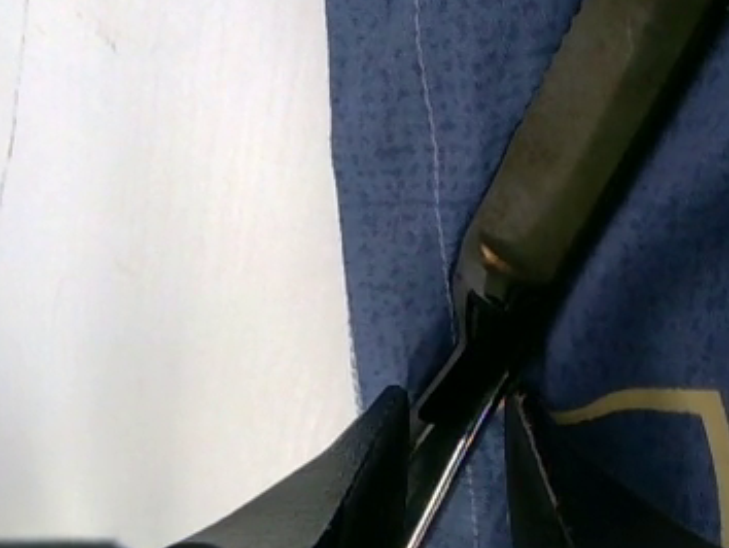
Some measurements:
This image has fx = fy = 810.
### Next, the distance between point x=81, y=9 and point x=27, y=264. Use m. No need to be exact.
It's about 0.08 m.

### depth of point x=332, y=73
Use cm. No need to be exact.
It's 15 cm away.

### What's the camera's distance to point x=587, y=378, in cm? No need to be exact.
14 cm or so.

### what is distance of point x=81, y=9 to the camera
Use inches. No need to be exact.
Point x=81, y=9 sits about 7 in away.

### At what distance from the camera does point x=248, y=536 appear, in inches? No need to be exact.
Depth: 3 in.

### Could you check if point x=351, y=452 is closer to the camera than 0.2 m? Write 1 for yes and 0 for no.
1

